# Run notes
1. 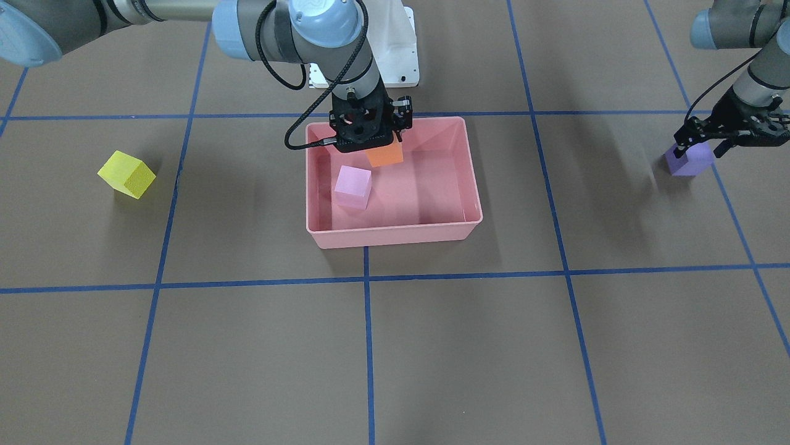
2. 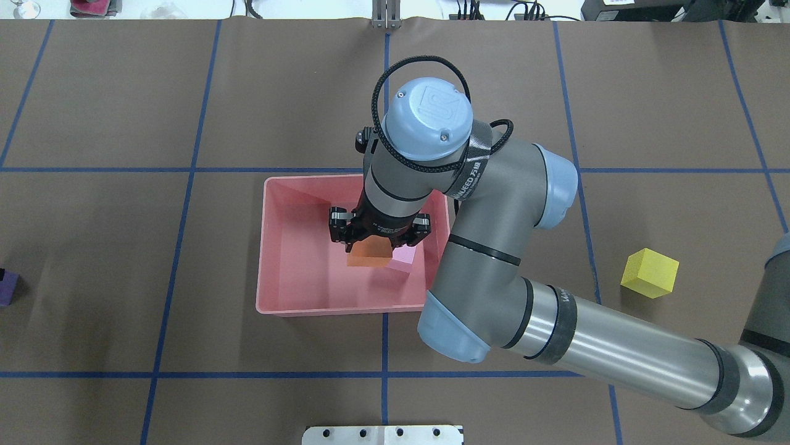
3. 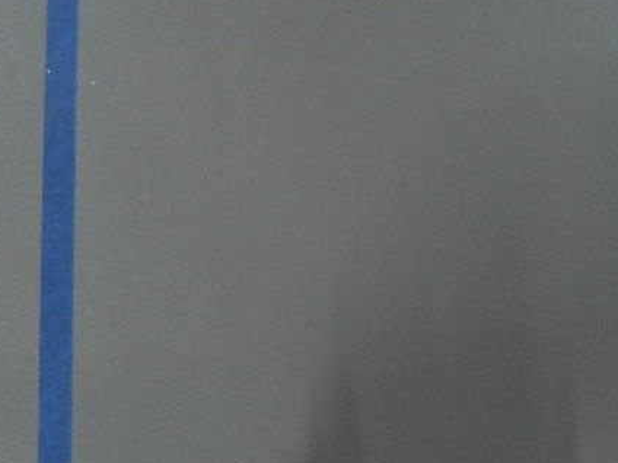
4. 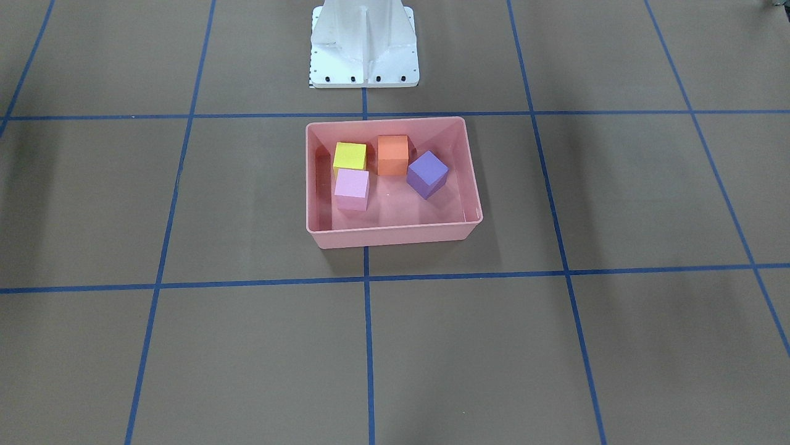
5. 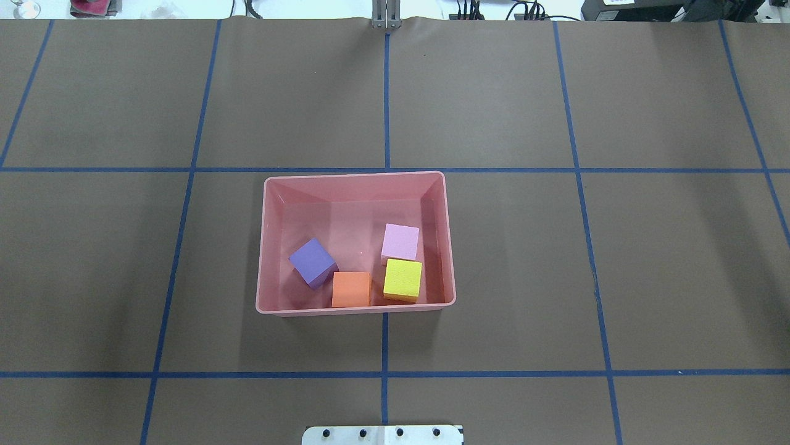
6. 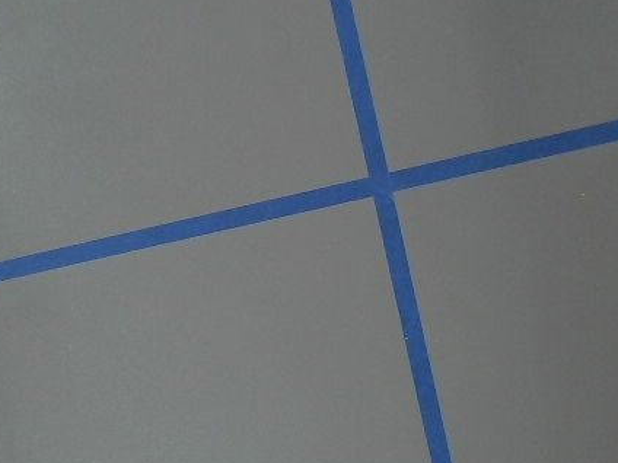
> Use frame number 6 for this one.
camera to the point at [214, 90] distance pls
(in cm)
Depth: 34.7 cm.
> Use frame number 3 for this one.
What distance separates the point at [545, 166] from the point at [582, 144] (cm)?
Roughly 1.3 cm.
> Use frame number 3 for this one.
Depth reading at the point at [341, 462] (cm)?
19.8 cm, roughly.
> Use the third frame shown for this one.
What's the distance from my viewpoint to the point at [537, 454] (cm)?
About 19.7 cm from the camera.
